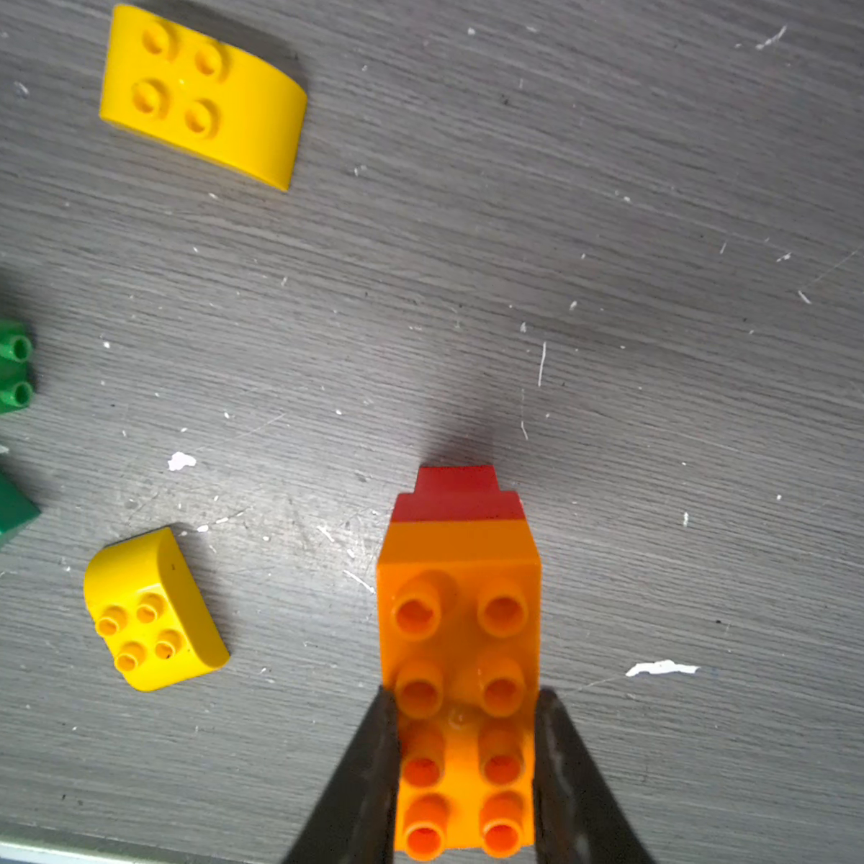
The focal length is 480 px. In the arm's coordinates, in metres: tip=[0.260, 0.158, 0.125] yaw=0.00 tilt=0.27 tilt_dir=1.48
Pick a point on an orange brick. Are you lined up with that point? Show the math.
Orange brick: pixel (459, 621)
Spot straight below the gripper: (477, 712)
Gap right in the image ~ -0.004 m
Gap up in the image ~ 0.020 m
Image right, in the arm's axes = (cos(yaw), sin(yaw)) = (cos(0.00), sin(0.00)) = (1.000, 0.000)
Image up, in the arm's axes = (-sin(yaw), cos(yaw)) = (0.000, 1.000)
Move = gap right * image right + gap up * image up = -0.004 * (1.000, 0.000) + 0.020 * (0.000, 1.000) = (-0.004, 0.020) m
New position = tip + move = (0.260, 0.158) + (-0.004, 0.020) = (0.256, 0.178) m
Length of the move = sqrt((-0.004)**2 + 0.020**2) = 0.02040 m
Lined up (within 0.02 m)? 0.02040 >= 0.02, so no
